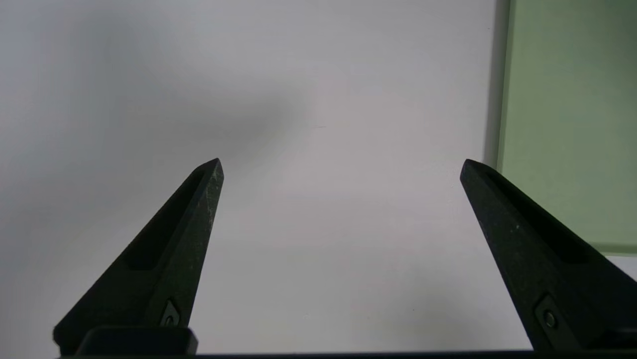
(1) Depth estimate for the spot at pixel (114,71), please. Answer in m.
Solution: about 0.250 metres
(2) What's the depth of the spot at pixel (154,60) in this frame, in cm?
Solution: about 25.1 centimetres
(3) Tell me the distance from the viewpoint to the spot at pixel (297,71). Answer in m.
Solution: about 0.258 metres
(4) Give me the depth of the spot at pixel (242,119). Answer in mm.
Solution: about 256 millimetres
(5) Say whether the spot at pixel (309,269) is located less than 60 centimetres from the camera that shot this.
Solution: yes
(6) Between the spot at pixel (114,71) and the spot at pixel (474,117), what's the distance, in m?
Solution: about 0.293 metres
